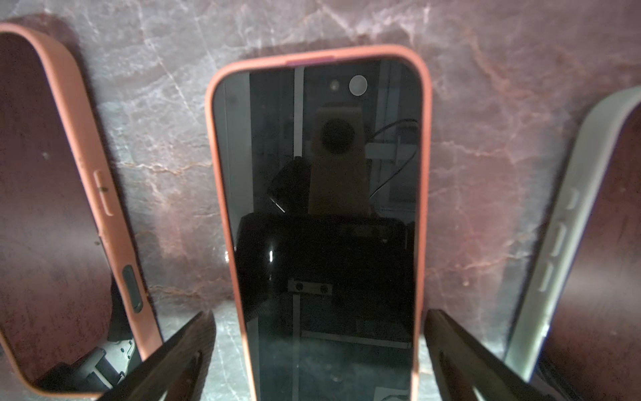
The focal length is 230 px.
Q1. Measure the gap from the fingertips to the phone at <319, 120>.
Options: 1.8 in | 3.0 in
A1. 3.0 in

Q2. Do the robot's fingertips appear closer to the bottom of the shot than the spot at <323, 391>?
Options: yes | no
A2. no

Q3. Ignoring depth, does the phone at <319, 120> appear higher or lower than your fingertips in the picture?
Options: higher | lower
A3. higher

